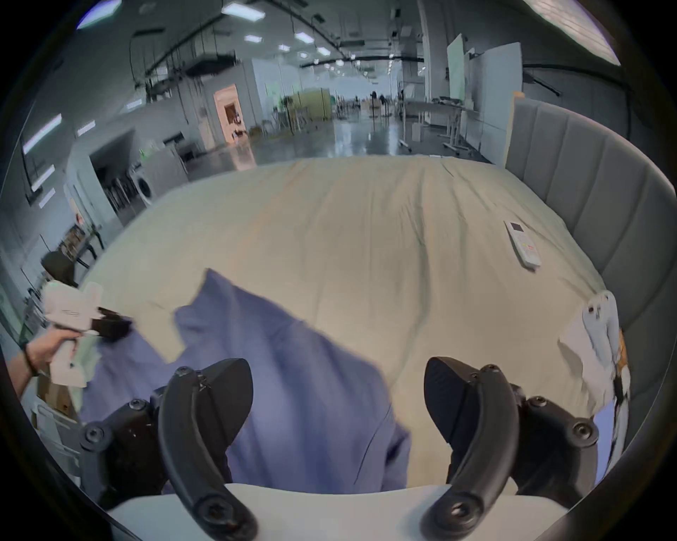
Range to the surface at (502, 367) in millimetres? Digits only. Answer: 169
I need to know which of the surface at (278, 371) and the surface at (292, 268) is farther from the camera. Answer: surface at (292, 268)
Say whether the surface at (347, 185) sits closer to the lens than the surface at (402, 392) does. (Y/N) Answer: N
Could you figure out which of the surface at (254, 413) and the surface at (492, 319) is farther away? Answer: surface at (492, 319)
